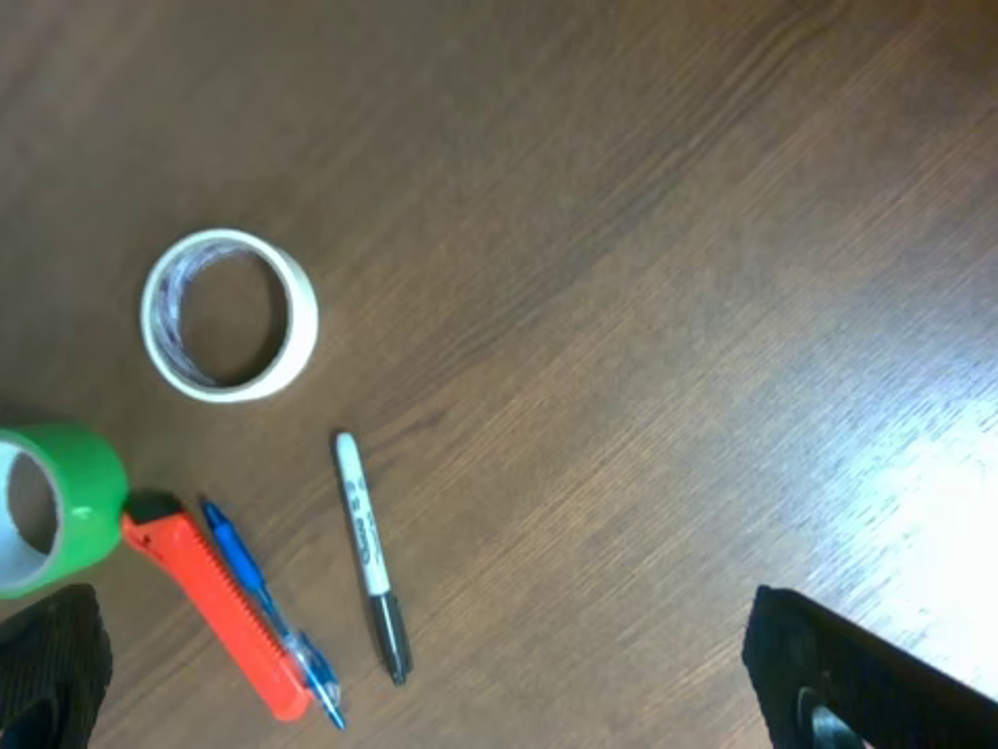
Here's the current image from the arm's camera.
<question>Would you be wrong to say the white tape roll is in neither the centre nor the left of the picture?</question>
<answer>yes</answer>
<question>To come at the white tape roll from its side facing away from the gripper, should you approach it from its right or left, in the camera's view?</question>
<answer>left</answer>
